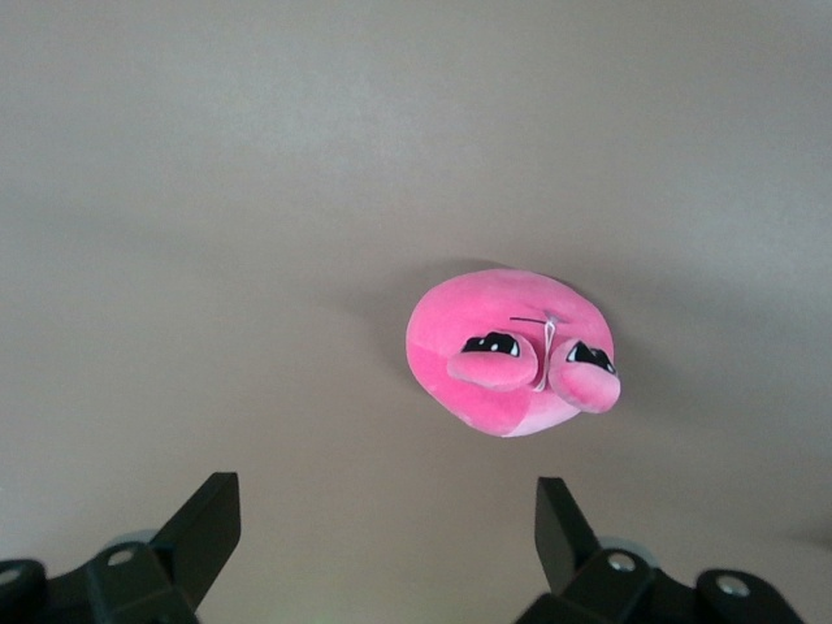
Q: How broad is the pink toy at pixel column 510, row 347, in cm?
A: 17.6cm
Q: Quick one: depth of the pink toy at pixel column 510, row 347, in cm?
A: 35.3cm
